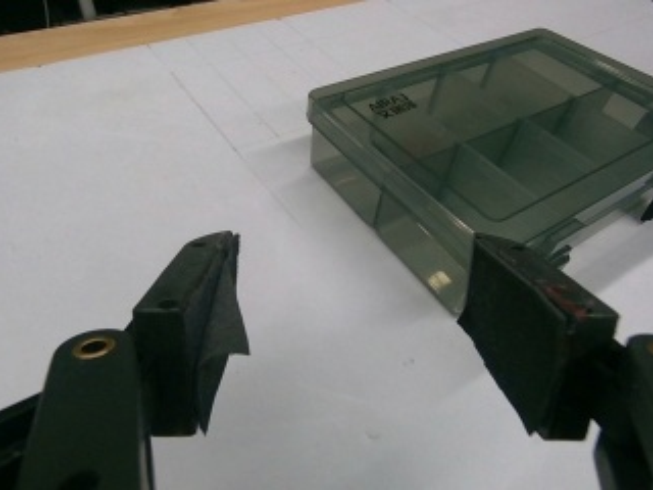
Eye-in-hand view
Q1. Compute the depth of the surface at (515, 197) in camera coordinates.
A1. approximately 204 millimetres

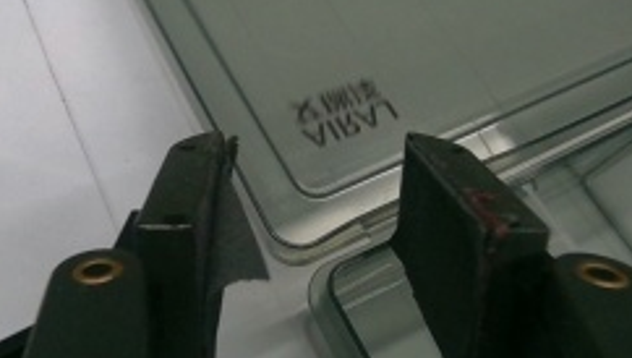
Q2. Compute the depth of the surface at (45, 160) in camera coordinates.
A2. approximately 150 millimetres

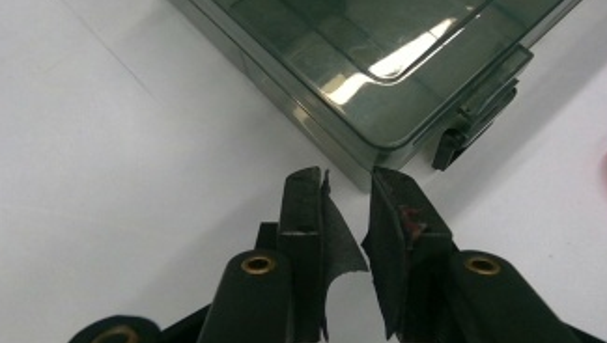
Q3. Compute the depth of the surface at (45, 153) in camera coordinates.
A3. approximately 151 millimetres

